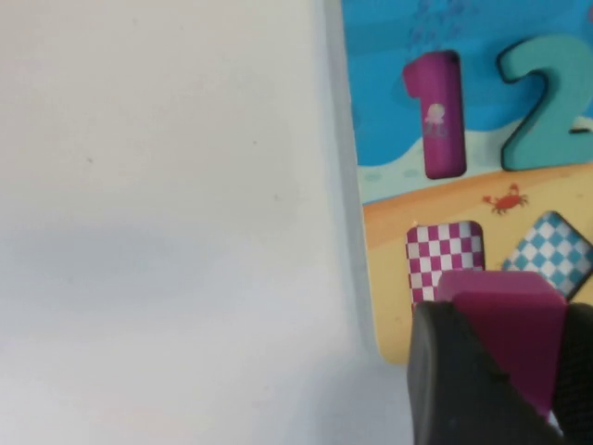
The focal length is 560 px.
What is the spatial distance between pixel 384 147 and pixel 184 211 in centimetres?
6.8

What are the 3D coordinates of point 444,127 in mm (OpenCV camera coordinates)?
(44, -31, 171)

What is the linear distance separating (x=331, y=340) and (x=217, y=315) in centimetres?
4.0

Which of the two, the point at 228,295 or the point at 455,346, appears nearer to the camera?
the point at 455,346

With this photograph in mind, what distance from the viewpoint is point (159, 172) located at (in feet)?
0.609

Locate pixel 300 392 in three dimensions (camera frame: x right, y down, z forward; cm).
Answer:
(0.1, 5.6, 19.4)

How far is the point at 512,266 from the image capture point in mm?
178

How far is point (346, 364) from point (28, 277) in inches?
4.42

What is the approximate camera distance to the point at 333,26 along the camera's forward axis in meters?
0.175

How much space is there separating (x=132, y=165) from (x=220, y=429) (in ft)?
0.314

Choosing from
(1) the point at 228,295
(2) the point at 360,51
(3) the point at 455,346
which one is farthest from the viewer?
(1) the point at 228,295

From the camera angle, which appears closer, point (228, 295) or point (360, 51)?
point (360, 51)

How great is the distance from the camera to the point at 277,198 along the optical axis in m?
0.184

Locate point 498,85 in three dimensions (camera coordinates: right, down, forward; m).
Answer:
(0.059, -0.042, 0.168)

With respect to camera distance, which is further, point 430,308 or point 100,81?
point 100,81

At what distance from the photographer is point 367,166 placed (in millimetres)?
174

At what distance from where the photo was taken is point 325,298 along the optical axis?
7.41 inches

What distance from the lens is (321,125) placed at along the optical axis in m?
0.180

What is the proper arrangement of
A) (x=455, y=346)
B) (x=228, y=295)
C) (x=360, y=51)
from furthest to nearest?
(x=228, y=295)
(x=360, y=51)
(x=455, y=346)

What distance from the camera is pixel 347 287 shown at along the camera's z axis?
187 millimetres

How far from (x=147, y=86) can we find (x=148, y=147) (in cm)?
1.9

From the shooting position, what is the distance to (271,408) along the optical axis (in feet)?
0.640
